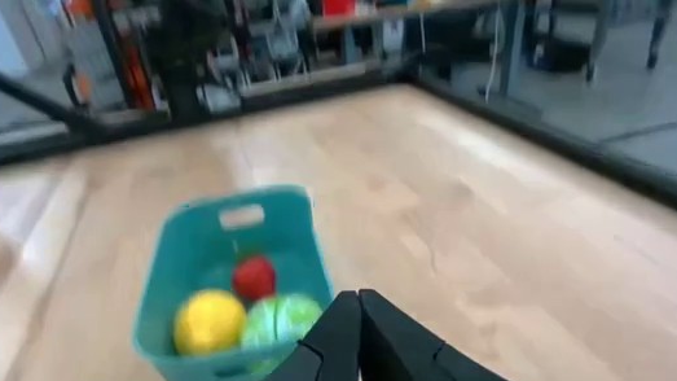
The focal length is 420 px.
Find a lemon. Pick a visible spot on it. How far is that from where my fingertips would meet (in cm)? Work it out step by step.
Where the fingertips would meet: pixel (355, 306), depth ≈ 10.9 cm
Lemon: pixel (207, 324), depth ≈ 22.9 cm
Forward = object depth - fingertip depth = 22.9 - 10.9 = 12.0 cm
Right of the fingertips ≈ -6.9 cm
Down from the fingertips ≈ 3.0 cm
Total distance = sqrt(forward^2 + right^2 + down^2) = sqrt(12.0^2 + (-6.9)^2 + 3.0^2) = 14.2 cm
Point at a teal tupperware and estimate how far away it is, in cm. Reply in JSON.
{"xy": [202, 248], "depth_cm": 31.8}
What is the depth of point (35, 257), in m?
0.391
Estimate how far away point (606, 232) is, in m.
0.316
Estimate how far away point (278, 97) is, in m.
0.674
